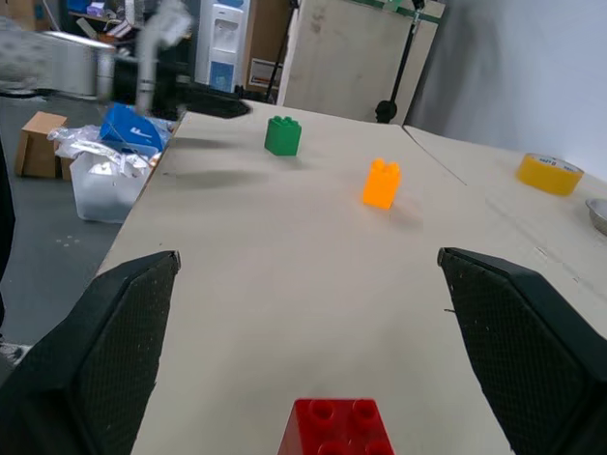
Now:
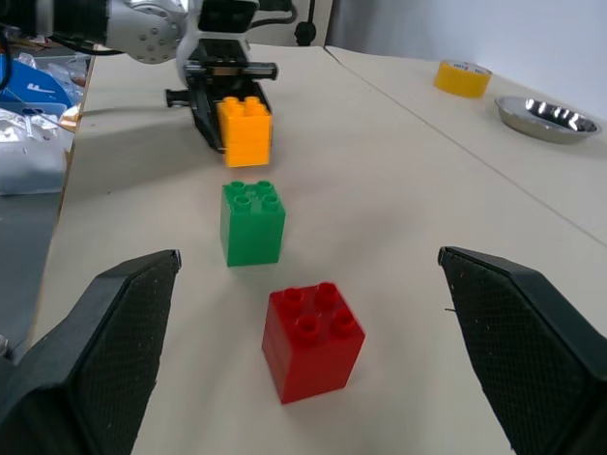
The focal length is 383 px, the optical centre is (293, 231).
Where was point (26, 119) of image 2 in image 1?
[122, 157]
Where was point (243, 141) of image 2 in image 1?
moved
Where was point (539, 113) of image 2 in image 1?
out of view
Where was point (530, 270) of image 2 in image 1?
on the gripper
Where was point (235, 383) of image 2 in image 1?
out of view
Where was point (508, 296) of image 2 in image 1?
on the gripper
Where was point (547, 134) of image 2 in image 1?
out of view
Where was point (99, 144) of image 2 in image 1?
[166, 190]
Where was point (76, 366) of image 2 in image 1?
on the gripper
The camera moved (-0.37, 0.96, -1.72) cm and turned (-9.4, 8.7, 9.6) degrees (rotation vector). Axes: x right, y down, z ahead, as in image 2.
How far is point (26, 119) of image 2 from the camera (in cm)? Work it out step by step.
Same point in image 1: (122, 157)
Lens distortion: small
Without the rotation = (122, 157) rotated by (9.4, -8.7, -9.6) degrees = (20, 119)
Disparity in x = 20 − 26 = -6 px, too small to triangulate
Depth by eye ≈ 130.4 cm
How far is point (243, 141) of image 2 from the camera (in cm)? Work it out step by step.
Same point in image 1: it moved, so can't triangulate
Depth by eye ≈ 28.8 cm
